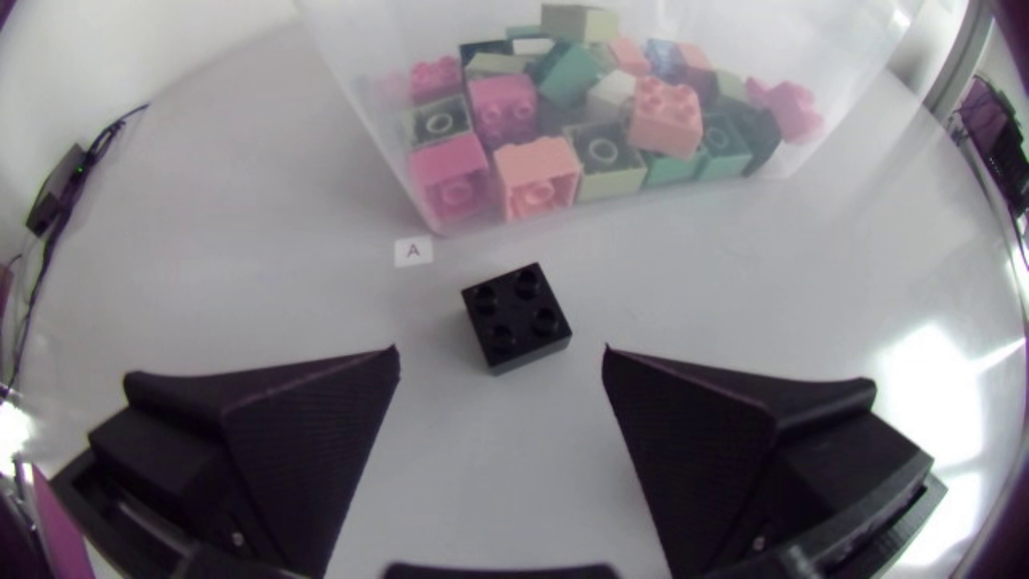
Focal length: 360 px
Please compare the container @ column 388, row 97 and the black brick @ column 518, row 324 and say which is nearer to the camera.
The container.
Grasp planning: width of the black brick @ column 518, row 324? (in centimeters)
Just about 3.2 centimeters.
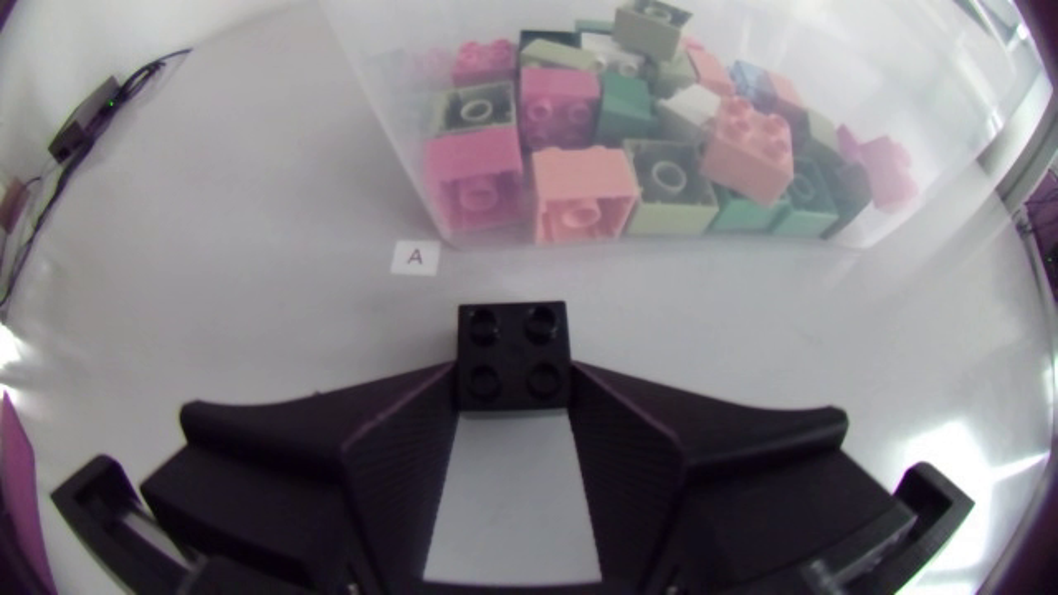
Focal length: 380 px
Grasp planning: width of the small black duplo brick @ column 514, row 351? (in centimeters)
Just about 3.1 centimeters.
